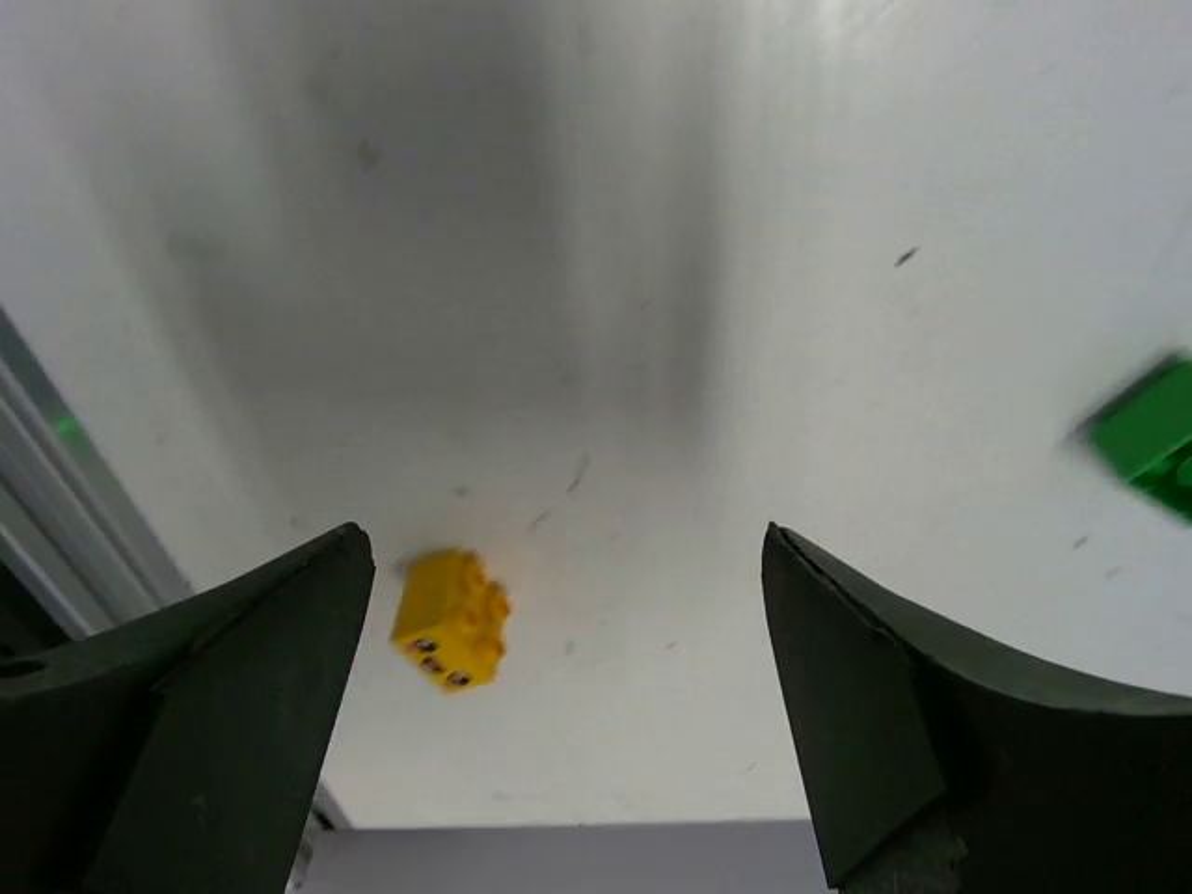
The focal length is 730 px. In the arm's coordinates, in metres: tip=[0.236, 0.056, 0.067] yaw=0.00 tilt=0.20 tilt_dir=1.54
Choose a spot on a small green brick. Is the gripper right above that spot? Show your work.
Small green brick: pixel (1140, 433)
Where the gripper would land: (572, 379)
Gap right in the image ≈ 0.148 m
Gap up in the image ≈ -0.005 m
Image right, in the arm's axes = (cos(yaw), sin(yaw)) = (cos(0.00), sin(0.00)) = (1.000, 0.000)
Image up, in the arm's axes = (-sin(yaw), cos(yaw)) = (0.000, 1.000)
Move = gap right * image right + gap up * image up = 0.148 * (1.000, 0.000) + (-0.005) * (0.000, 1.000) = (0.148, -0.005) m
Goal = tip + move = (0.236, 0.056) + (0.148, -0.005) = (0.384, 0.051) m
Distance to move = sqrt(0.148^2 + (-0.005)^2) = 0.148 m
Lined up (within 0.02 m)? 0.148 >= 0.02, so no
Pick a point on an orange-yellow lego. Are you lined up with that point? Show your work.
Orange-yellow lego: pixel (453, 613)
Where the gripper would land: (572, 379)
Gap right in the image ≈ -0.035 m
Gap up in the image ≈ -0.065 m
Image right, in the arm's axes = (cos(yaw), sin(yaw)) = (cos(0.00), sin(0.00)) = (1.000, 0.000)
Image up, in the arm's axes = (-sin(yaw), cos(yaw)) = (0.000, 1.000)
Move = gap right * image right + gap up * image up = -0.035 * (1.000, 0.000) + (-0.065) * (0.000, 1.000) = (-0.035, -0.065) m
Goal = tip + move = (0.236, 0.056) + (-0.035, -0.065) = (0.201, -0.009) m
Distance to move = sqrt((-0.035)^2 + (-0.065)^2) = 0.074 m
Lined up (within 0.02 m)? 0.074 >= 0.02, so no
